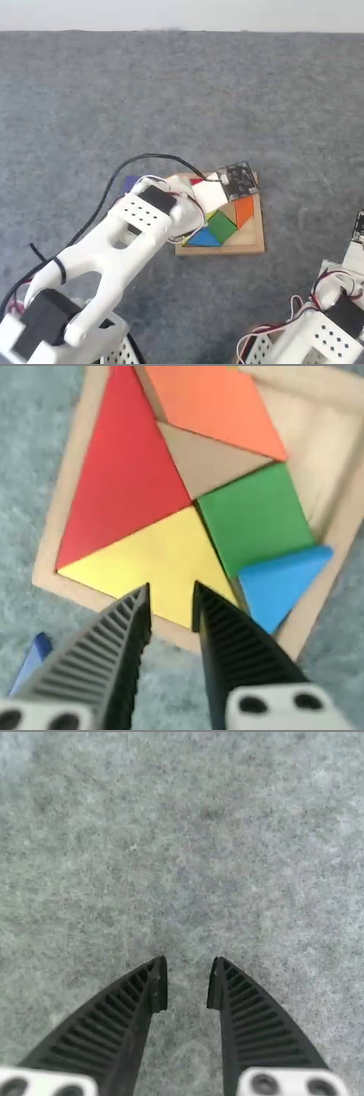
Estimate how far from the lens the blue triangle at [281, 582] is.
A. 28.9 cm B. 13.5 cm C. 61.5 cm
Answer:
B
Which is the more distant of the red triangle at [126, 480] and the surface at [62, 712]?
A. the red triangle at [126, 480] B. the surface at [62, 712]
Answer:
A
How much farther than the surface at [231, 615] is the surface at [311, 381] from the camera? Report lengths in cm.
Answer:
2.1 cm
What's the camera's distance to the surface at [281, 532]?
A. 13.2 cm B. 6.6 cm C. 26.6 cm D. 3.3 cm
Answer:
A
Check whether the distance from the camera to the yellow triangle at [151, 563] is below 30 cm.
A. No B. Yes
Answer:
B
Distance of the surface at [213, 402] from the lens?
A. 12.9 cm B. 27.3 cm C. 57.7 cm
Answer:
A
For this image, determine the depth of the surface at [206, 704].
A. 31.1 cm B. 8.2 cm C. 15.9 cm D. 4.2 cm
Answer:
C
